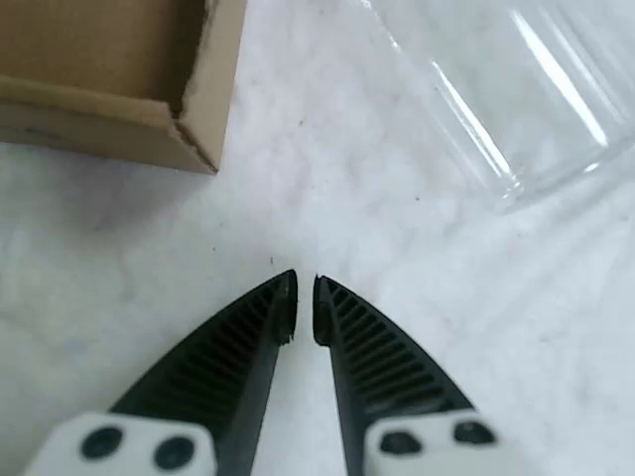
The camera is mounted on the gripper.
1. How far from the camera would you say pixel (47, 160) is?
17.3 centimeters
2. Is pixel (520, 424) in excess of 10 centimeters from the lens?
yep
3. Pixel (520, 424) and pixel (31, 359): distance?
19.3 centimeters
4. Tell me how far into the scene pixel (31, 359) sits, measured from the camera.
16.7 centimeters
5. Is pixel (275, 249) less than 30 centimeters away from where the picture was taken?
yep
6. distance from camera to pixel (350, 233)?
18.3 centimeters
